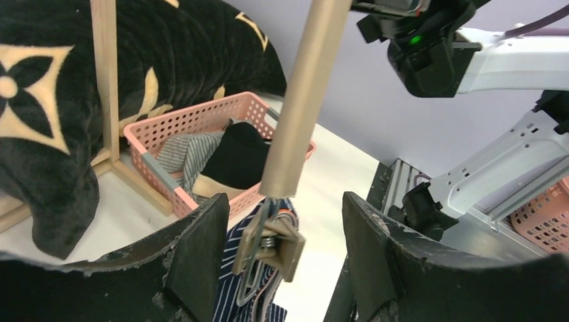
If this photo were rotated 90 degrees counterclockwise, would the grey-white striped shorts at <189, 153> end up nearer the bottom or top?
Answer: bottom
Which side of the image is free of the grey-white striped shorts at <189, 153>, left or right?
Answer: right
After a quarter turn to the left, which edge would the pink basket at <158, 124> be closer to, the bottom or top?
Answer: bottom
